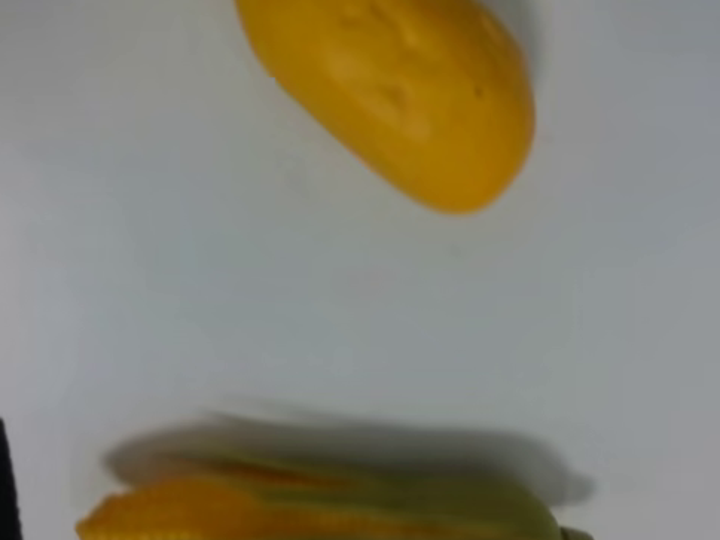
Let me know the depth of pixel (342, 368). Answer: 327 mm.
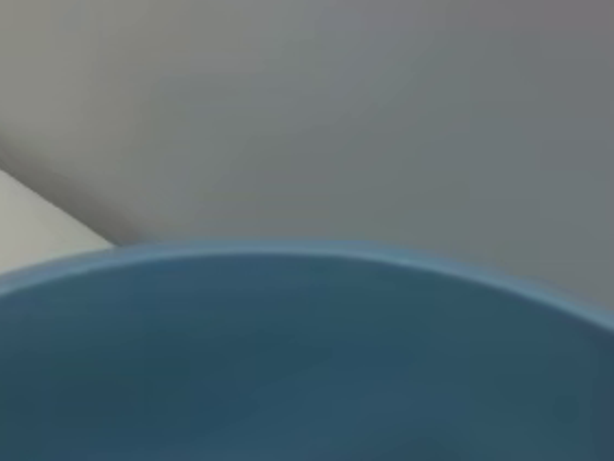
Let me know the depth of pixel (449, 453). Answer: 219 mm.
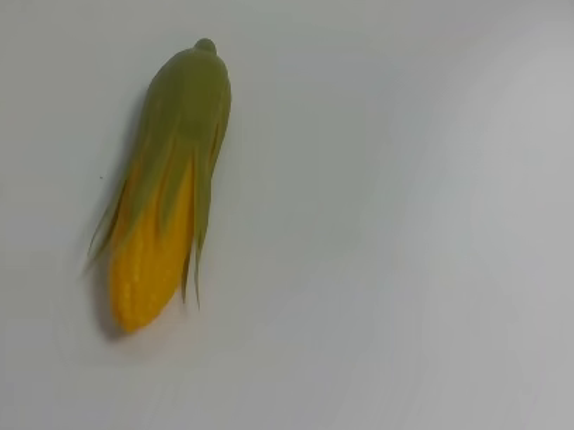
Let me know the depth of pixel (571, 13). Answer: 602 mm.
